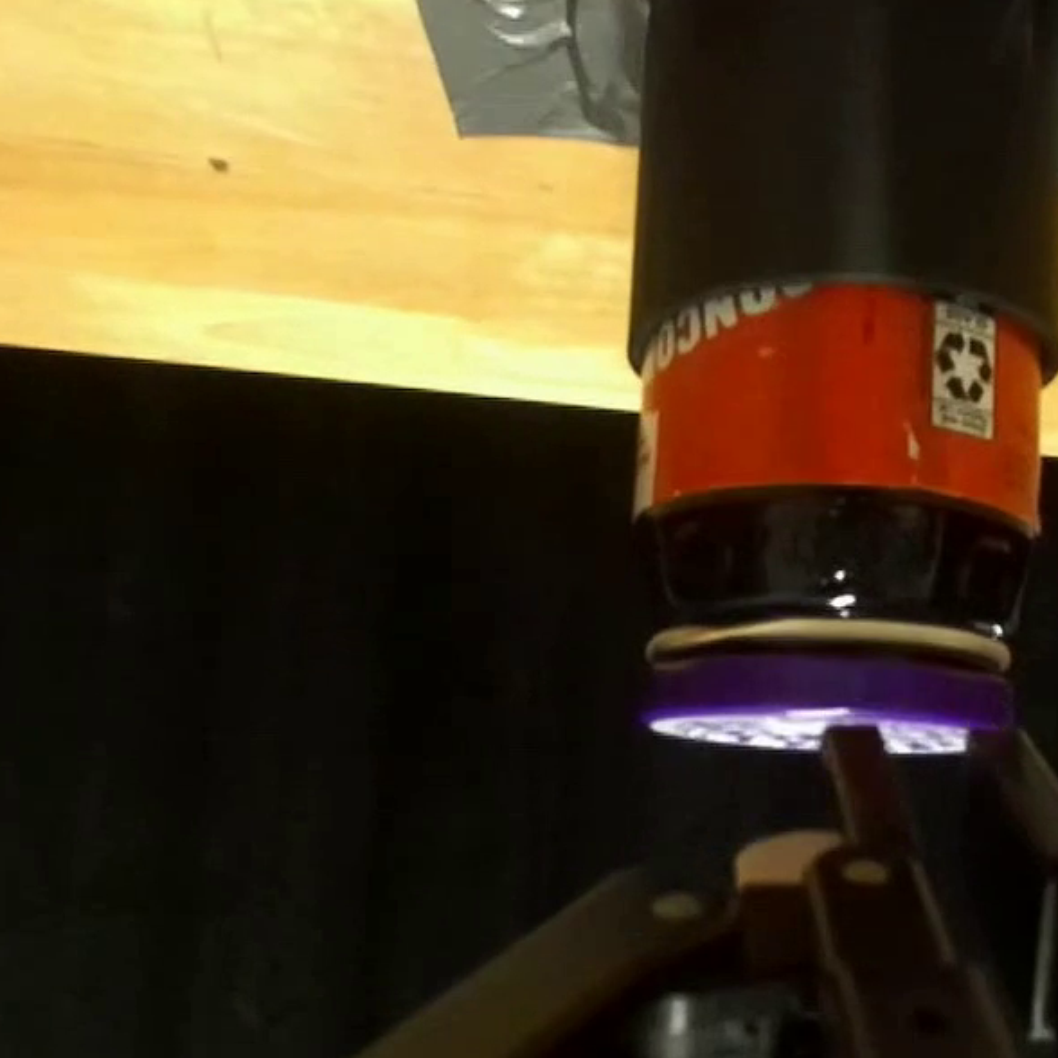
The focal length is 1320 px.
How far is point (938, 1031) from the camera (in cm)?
9.6
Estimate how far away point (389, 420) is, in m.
0.667
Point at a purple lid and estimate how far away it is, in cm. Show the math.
Pixel: (749, 700)
Edge pixels: (648, 699), (1012, 706)
Apparent size = √((1012 - 648)² + (706 - 699)²) = 364 px
True size ≈ 5.9 cm
Distance from the camera = focal length · true size / apparent size = 1320 · 5.9 / 364 = 21.4 cm
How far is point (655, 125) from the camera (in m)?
0.234
